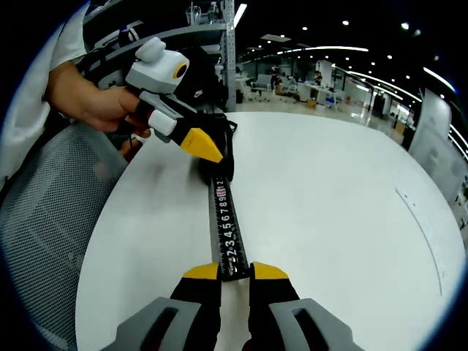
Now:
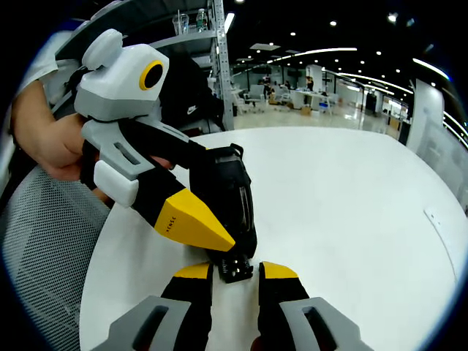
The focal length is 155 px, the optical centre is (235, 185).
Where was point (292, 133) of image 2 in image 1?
[282, 117]
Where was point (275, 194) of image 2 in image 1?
[255, 154]
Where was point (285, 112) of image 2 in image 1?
[290, 104]
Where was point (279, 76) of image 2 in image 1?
[288, 68]
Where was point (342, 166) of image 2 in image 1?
[318, 143]
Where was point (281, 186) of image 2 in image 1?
[261, 149]
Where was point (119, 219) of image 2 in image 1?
[136, 167]
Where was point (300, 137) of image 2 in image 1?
[288, 120]
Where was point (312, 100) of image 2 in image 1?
[319, 94]
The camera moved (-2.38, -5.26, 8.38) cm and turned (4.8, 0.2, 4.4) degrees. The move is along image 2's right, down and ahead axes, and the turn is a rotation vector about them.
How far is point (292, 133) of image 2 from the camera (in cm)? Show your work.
Match in image 1: (282, 117)
Lens distortion: too large to triangulate
Estimated depth ≈ 42.6 cm
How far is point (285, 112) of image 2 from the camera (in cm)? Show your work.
Match in image 1: (290, 104)
Lens distortion: too large to triangulate
Estimated depth ≈ 371.0 cm
